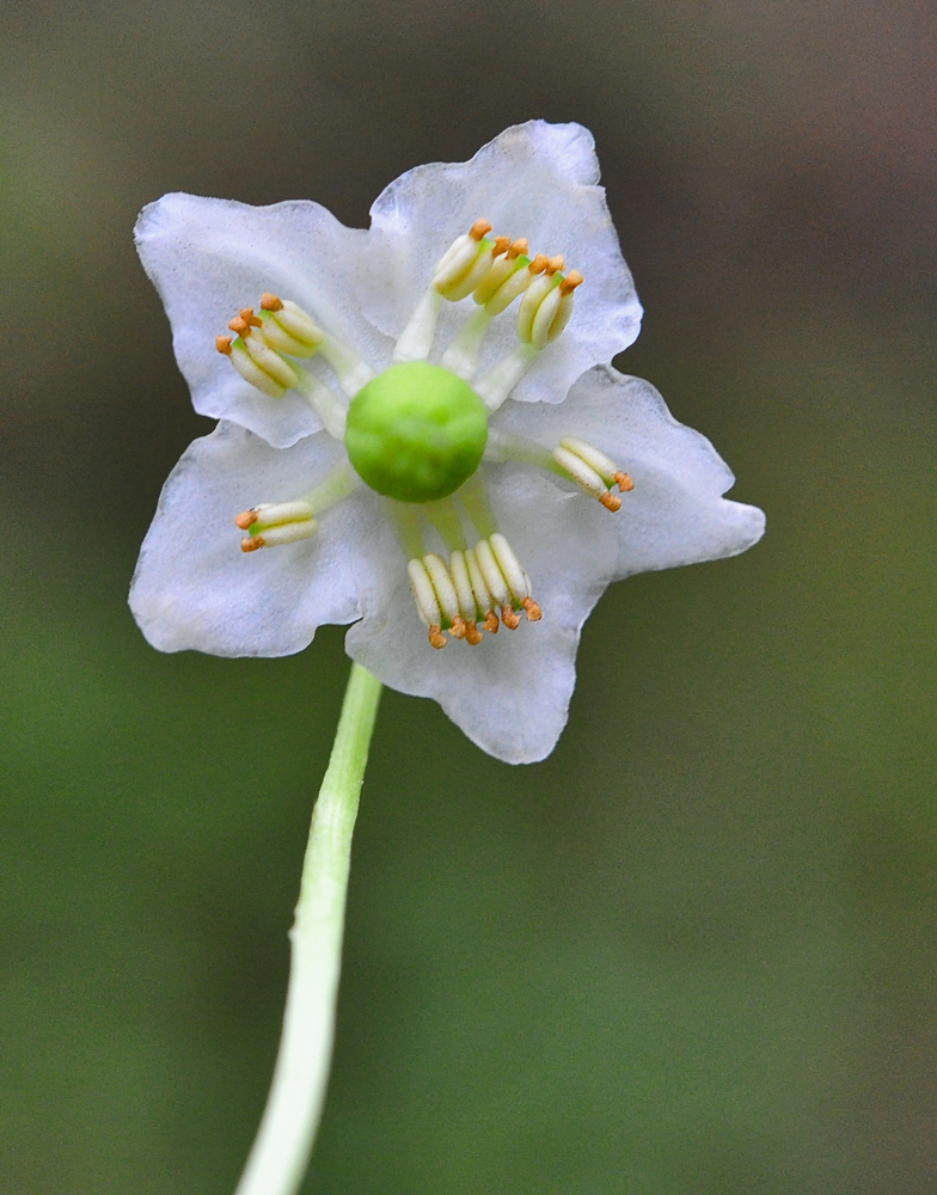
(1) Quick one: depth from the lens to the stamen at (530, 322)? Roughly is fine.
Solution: 51 millimetres.
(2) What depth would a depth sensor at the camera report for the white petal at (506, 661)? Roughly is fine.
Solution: About 52 millimetres.
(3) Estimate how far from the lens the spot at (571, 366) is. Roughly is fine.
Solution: Around 51 millimetres.
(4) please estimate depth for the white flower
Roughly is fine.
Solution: I'd estimate 50 millimetres.
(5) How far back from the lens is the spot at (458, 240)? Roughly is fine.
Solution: 51 millimetres or so.
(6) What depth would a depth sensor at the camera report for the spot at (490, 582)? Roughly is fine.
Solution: I'd estimate 51 millimetres.
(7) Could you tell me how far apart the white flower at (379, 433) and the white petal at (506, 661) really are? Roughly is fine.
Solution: It comes to 7 millimetres.
